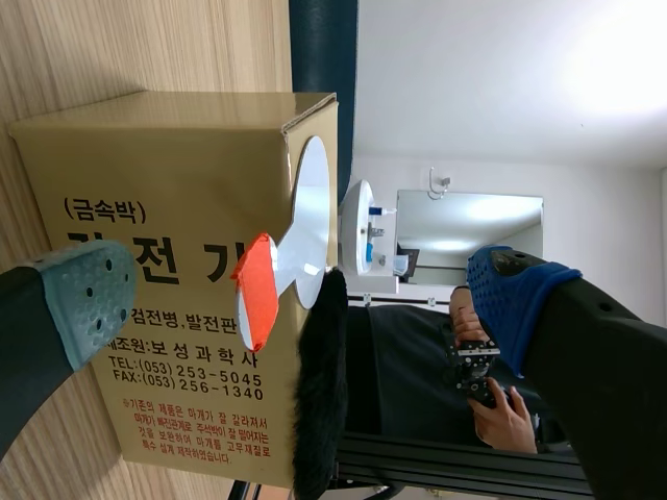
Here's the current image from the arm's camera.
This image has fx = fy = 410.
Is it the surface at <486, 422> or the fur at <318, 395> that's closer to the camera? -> The fur at <318, 395> is closer.
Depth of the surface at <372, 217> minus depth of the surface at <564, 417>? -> It's 2.72m farther away.
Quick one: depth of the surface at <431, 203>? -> Approximately 2.89m.
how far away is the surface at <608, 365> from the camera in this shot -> The depth is 0.07m.
